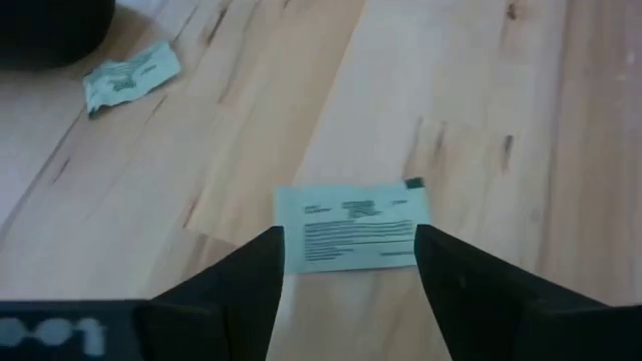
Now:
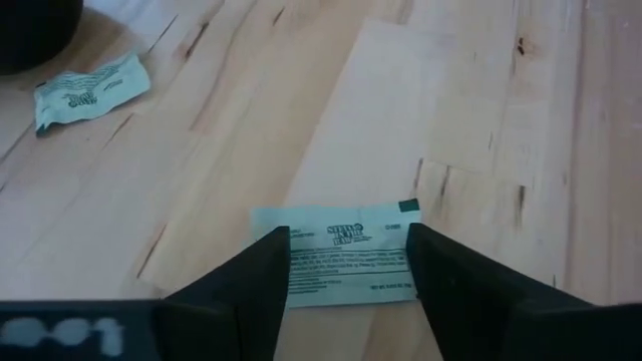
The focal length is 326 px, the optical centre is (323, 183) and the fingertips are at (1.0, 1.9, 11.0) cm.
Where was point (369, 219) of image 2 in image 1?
[379, 196]
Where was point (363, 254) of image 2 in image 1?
[373, 227]
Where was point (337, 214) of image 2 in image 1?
[350, 191]
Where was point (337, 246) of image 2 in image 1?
[350, 219]
